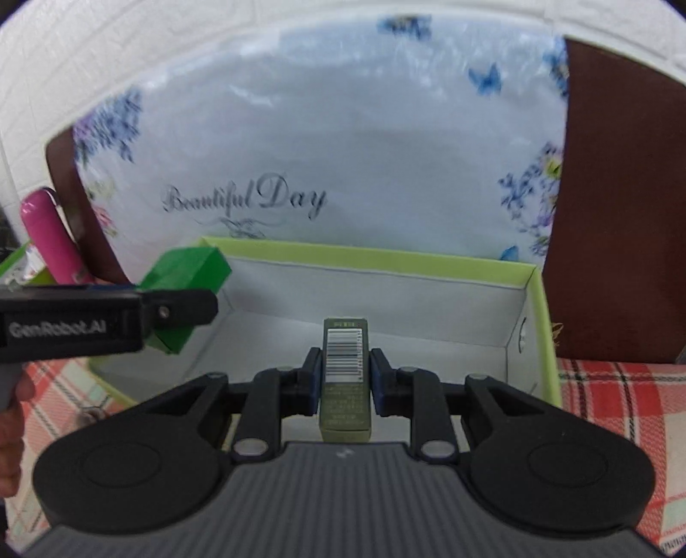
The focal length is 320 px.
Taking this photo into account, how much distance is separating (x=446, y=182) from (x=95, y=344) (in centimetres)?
19.4

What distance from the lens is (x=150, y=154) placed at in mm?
238

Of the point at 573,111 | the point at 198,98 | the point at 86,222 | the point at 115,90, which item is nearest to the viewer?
the point at 573,111

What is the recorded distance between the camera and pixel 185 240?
29.2cm

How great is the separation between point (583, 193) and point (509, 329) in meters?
0.116

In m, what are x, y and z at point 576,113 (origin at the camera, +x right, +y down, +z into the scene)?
(0.135, -0.096, 0.129)

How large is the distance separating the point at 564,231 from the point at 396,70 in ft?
0.483

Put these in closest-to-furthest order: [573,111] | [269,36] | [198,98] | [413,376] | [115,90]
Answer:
1. [413,376]
2. [573,111]
3. [269,36]
4. [198,98]
5. [115,90]

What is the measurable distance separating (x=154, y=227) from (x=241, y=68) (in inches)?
7.89

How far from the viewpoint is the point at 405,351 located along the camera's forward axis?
10.12 inches

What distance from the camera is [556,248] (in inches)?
7.19

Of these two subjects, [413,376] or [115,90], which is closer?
[413,376]

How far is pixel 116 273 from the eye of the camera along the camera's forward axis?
0.393m

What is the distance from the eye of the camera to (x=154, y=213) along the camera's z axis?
0.283 metres

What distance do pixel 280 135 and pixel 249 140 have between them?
26 millimetres

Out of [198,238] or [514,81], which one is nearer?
[514,81]

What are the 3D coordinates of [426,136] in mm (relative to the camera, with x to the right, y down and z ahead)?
(49, -83, 171)

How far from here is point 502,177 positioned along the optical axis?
6.69 inches

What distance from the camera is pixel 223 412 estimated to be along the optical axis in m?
0.080

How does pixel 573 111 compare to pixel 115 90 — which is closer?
pixel 573 111

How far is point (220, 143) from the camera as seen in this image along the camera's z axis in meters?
0.214

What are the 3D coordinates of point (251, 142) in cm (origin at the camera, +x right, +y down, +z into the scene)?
(-6.5, -9.6, 20.7)

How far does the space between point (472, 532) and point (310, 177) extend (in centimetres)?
21.1
